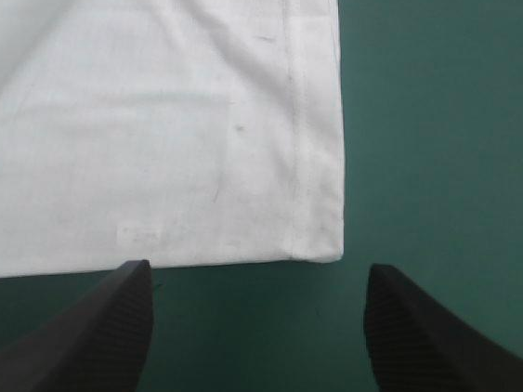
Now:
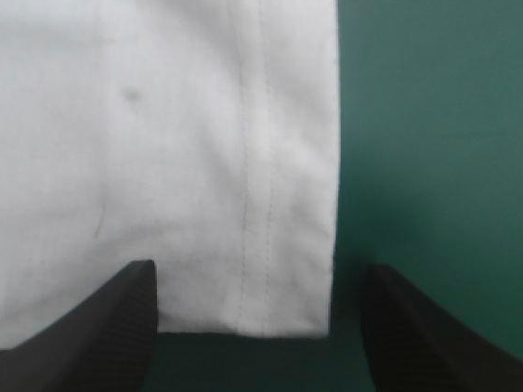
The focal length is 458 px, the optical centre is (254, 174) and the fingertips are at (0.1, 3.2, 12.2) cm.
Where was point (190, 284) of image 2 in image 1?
[263, 231]
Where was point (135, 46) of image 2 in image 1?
[243, 106]
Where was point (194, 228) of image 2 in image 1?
[266, 198]
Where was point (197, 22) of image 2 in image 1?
[274, 95]
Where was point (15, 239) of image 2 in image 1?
[172, 200]
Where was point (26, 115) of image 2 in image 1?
[187, 137]
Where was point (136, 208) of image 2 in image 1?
[236, 186]
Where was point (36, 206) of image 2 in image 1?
[185, 182]
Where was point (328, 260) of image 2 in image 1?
[341, 213]
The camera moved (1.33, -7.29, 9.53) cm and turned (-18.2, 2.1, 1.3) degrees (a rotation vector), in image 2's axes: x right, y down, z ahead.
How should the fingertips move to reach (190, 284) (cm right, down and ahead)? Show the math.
Same point in image 1: (263, 231)
Lens distortion: small
Without the rotation = (263, 231) rotated by (18.2, -2.1, -1.3) degrees = (246, 84)
Disparity in y = 84 − 284 = -200 px
Pixels from centre = 84 − 174 = -90 px
Depth = (focal length × move down − pixels from centre × move ahead) / disparity = (458 × (-7.29) − (-90) × 9.53) / (-200) = (-3338.82 − (-857.7)) / (-200) = -2481.12 / (-200) = 12.4 cm
Right of the camera = (x − centre x) × depth / focal length = (190 − 254) × 12.4 / 458 = -1.7 cm
Down from the camera = (y − centre y) × depth / focal length = (284 − 174) × 12.4 / 458 = 3.0 cm
Offset = (right, down, depth) − fingertips = (-1.7, 3.0, 12.4) − (0.1, 3.2, 12.2) = (-1.8, -0.2, 0.2) cm
If I closed now, would that point be between the fingertips? yes
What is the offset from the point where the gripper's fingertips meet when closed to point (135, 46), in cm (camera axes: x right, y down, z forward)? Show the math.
Same point in image 1: (243, 106)
Lens distortion: small
Without the rotation = (243, 106) rotated by (18.2, -2.1, -1.3) degrees = (220, -56)
Disparity in y = -56 − 46 = -102 px
Pixels from centre = -56 − 174 = -230 px
Depth = (focal length × move down − pixels from centre × move ahead) / disparity = (458 × (-7.29) − (-230) × 9.53) / (-102) = (-3338.82 − (-2191.9)) / (-102) = -1146.92 / (-102) = 11.2 cm
Right of the camera = (x − centre x) × depth / focal length = (135 − 254) × 11.2 / 458 = -2.9 cm
Down from the camera = (y − centre y) × depth / focal length = (46 − 174) × 11.2 / 458 = -3.1 cm
Offset = (right, down, depth) − fingertips = (-2.9, -3.1, 11.2) − (0.1, 3.2, 12.2) = (-3.0, -6.3, -1.0) cm
If I closed now, would that point be between the fingertips? no
